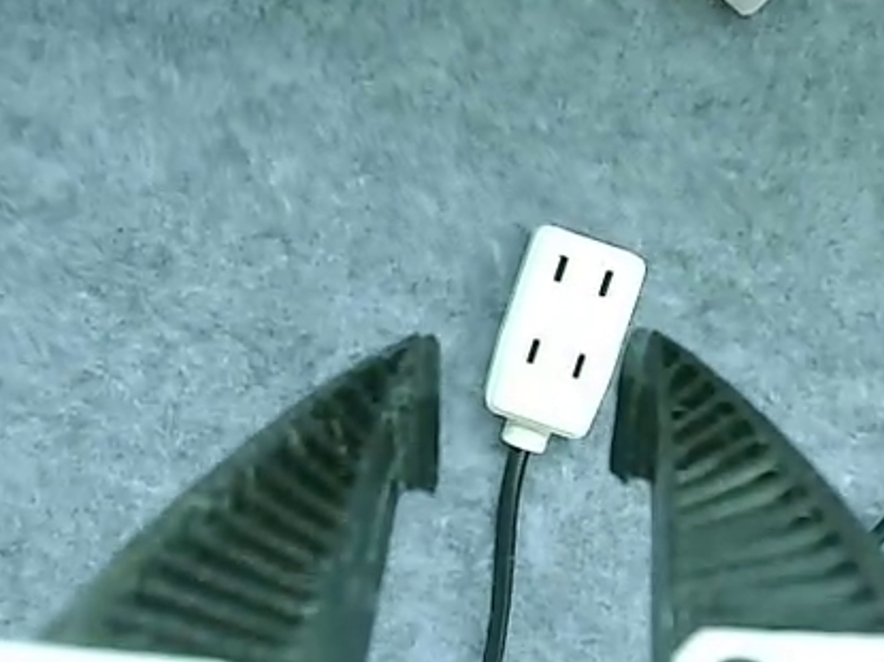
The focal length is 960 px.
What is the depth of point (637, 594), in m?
0.254
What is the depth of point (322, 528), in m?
0.093
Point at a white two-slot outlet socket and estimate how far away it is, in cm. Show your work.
Location: (576, 294)
Edges: (525, 448), (593, 239)
Apparent size = sqrt((593 - 525)**2 + (448 - 239)**2) = 220 px
Actual size ~ 5.7 cm
Distance from the camera = focal length * actual size / apparent size = 960 * 5.7 / 220 = 24.9 cm
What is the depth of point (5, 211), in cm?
25.8
